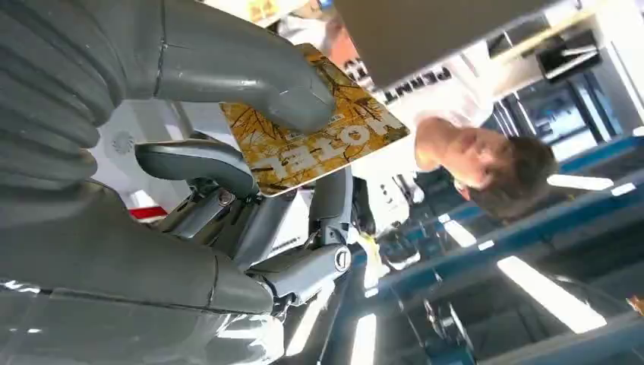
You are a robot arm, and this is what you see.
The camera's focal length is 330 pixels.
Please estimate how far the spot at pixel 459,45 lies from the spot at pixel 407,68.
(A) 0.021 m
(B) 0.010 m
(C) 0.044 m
C
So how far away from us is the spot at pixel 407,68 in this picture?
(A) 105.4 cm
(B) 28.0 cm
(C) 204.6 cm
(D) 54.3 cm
B
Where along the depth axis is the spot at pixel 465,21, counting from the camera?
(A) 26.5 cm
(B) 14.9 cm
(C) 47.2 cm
A
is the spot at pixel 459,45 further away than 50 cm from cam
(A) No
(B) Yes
A
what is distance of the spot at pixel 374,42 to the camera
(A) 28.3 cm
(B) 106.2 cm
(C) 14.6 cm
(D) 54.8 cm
A
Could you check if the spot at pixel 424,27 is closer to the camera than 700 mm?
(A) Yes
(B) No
A
